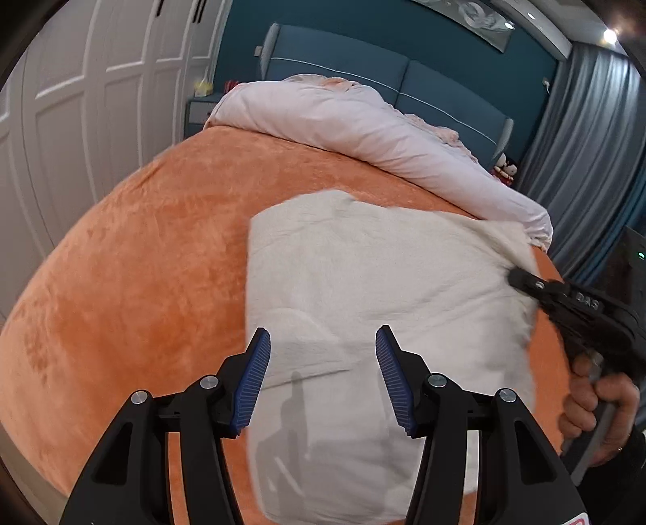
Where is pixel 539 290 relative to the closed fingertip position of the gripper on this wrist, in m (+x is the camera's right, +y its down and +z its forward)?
(0.218, -0.015, 0.053)

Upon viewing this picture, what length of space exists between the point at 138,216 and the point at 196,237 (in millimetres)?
141

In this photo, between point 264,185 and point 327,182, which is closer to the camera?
point 264,185

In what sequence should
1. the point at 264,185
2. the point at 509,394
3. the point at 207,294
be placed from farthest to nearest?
the point at 264,185 > the point at 207,294 > the point at 509,394

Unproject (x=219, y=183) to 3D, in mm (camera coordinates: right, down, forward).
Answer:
(-237, -197, 501)

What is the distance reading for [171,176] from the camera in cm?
47.1

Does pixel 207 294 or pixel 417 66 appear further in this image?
pixel 417 66

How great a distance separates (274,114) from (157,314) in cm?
79.6

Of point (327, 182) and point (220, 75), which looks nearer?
point (327, 182)

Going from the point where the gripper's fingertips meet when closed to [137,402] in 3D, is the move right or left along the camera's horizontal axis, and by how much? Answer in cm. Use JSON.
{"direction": "left", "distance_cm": 6.1}

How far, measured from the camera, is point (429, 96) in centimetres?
130.1

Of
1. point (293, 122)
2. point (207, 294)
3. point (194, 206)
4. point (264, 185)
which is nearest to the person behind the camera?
point (207, 294)

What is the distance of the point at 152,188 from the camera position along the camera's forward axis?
42.1cm

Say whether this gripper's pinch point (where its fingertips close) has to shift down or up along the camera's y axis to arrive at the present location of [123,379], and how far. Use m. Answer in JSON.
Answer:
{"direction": "down", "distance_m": 0.083}

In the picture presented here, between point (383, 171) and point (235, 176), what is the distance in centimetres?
55.5

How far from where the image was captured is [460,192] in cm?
81.1

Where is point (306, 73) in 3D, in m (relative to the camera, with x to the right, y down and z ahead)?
(-0.116, -1.267, 1.223)

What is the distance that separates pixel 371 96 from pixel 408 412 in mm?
1397

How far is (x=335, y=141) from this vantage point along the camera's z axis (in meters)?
0.807

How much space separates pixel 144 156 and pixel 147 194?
105.4 centimetres

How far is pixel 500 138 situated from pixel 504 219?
3.830ft

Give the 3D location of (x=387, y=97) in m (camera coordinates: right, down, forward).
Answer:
(0.417, -1.165, 1.334)

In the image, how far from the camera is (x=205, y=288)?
312 mm

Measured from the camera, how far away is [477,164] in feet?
3.109

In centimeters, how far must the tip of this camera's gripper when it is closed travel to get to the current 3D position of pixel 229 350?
18.3

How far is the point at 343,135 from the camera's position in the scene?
787 mm

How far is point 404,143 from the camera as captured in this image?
2.547ft
